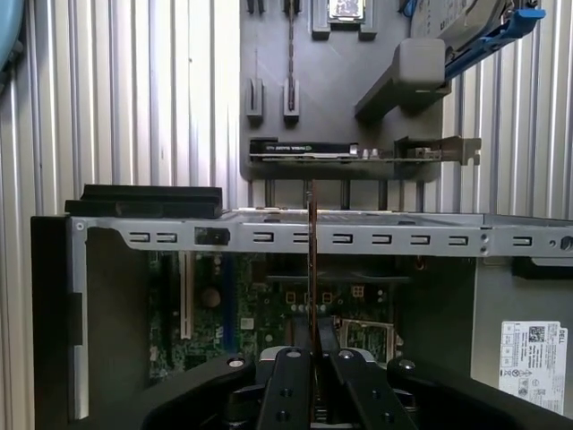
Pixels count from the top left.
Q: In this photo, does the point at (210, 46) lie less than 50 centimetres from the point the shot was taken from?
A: Yes.
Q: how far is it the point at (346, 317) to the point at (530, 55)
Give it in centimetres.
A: The distance separating the point at (346, 317) and the point at (530, 55) is roughly 33.5 centimetres.
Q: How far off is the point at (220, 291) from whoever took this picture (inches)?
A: In camera coordinates, the point at (220, 291) has a depth of 14.0 inches.
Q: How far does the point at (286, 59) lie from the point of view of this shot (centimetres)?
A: The point at (286, 59) appears at a camera distance of 35.1 centimetres.
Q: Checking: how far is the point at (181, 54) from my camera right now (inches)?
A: The distance from the camera to the point at (181, 54) is 14.0 inches.
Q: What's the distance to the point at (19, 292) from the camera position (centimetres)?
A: Looking through the camera, the point at (19, 292) is about 36.3 centimetres away.
